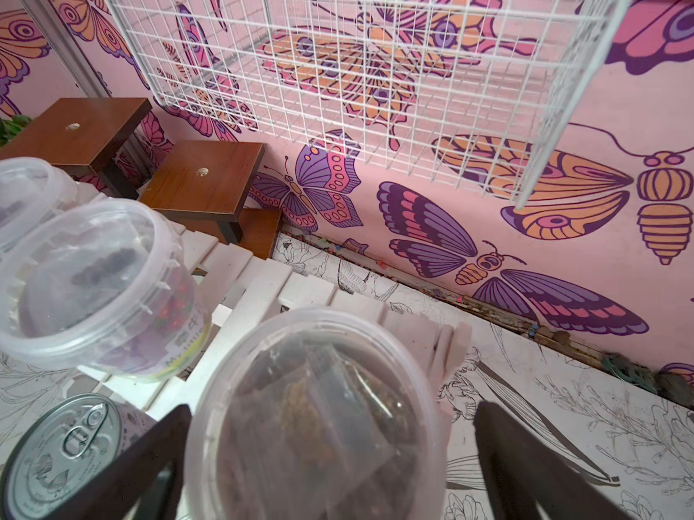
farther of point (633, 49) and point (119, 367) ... Point (633, 49).
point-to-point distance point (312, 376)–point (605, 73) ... 320 mm.
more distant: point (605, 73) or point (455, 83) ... Point (455, 83).
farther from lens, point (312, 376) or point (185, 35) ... Point (185, 35).
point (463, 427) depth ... 381 mm.
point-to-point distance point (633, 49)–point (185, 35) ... 505 mm.
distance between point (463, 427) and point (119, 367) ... 389 mm.
